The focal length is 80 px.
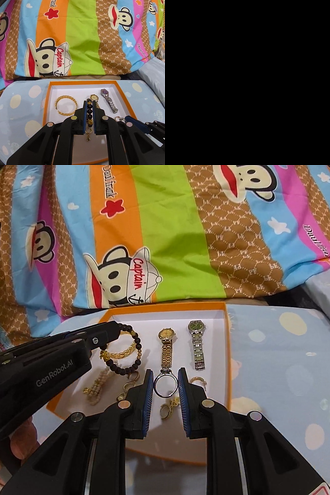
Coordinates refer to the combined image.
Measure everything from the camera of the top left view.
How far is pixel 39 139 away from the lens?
0.048 meters

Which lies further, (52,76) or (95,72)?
(95,72)

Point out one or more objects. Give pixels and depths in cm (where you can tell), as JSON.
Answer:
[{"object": "dark beaded bracelet", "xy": [89, 111]}, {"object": "orange box", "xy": [46, 102], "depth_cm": 16.9}]

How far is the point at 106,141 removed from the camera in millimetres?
129

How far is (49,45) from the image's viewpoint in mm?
273

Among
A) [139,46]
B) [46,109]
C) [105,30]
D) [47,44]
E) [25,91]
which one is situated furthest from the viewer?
[139,46]

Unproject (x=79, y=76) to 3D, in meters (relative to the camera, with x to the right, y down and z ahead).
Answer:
(-0.012, -0.025, 0.327)

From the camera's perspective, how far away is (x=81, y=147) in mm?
120

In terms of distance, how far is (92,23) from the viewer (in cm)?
28.8

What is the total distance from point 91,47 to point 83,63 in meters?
0.079

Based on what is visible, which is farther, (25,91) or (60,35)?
(60,35)

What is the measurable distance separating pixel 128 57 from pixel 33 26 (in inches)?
18.26

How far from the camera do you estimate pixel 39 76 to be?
0.963ft

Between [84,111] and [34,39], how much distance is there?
31.1 centimetres

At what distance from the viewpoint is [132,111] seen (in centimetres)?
15.6

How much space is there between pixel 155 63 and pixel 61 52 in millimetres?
672

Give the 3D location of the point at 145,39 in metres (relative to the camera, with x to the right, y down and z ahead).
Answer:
(0.489, -0.353, 0.400)

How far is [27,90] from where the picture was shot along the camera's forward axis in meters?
0.214
